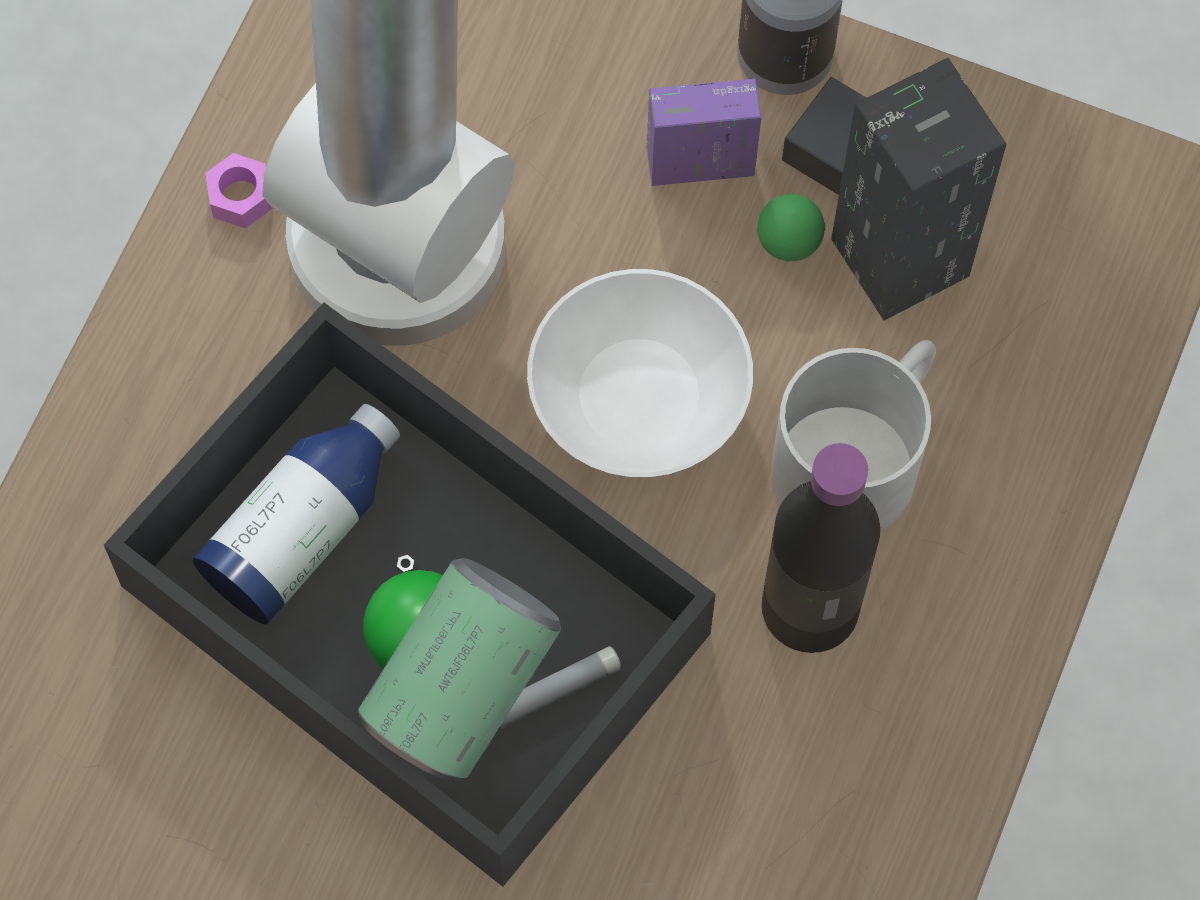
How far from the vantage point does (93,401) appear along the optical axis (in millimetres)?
1919

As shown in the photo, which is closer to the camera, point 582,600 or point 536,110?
point 582,600

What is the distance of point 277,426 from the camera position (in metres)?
1.906

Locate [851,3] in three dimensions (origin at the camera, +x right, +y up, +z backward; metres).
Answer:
(0.249, 0.442, -3.043)

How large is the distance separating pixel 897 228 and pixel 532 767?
388 millimetres

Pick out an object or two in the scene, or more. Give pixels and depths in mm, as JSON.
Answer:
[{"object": "ball", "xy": [791, 227], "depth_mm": 1921}, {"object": "nut", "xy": [233, 174], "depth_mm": 1966}]

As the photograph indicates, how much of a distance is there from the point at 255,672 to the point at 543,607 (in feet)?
0.576

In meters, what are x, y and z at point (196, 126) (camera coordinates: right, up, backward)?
(-0.261, 0.210, -1.990)

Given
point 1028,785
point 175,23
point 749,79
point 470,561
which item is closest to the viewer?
point 470,561

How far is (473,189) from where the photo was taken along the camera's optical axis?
1.827 metres

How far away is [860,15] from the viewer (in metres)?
3.038

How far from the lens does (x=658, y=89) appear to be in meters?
1.910

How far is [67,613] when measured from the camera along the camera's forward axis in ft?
6.129

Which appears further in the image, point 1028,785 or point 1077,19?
point 1077,19

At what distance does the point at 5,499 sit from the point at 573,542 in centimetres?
35.2

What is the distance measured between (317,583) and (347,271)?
198mm

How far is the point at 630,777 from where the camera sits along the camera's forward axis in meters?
1.832

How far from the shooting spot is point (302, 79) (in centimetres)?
200.4
